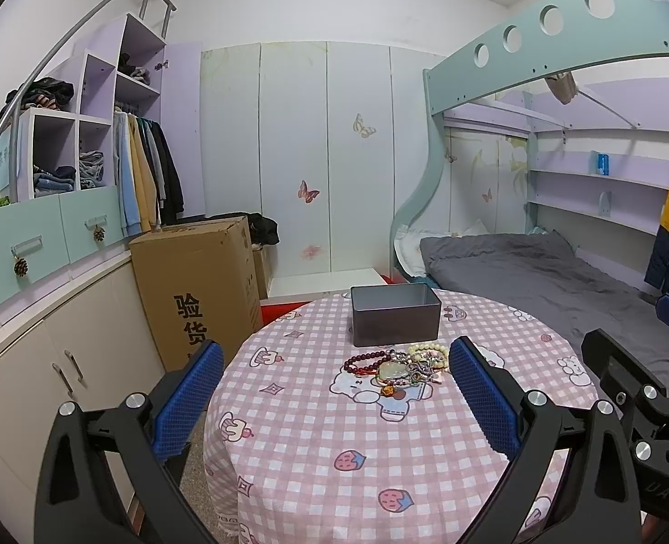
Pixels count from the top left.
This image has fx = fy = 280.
Q: Along the viewing direction, how far away is the pink-and-white checked cartoon cloth at (335, 441)?
A: 10.4 in from the camera.
Q: For my depth test, please say which of the open grey rectangular metal box at (395, 316) and the brown cardboard carton at (198, 294) is the farther object.
A: The brown cardboard carton, by depth.
Q: Give me the range from the camera to the spot at pixel (327, 360).
A: About 16.3 in.
Q: The open grey rectangular metal box at (395, 316) is how far from the spot at pixel (327, 360)?
A: It comes to 4.8 in.
Q: How much distance separates the camera from the spot at pixel (164, 142)?
A: 47.0 in from the camera.
Q: What's the depth of the spot at pixel (330, 369) in this frame?
A: Depth: 15.4 in.
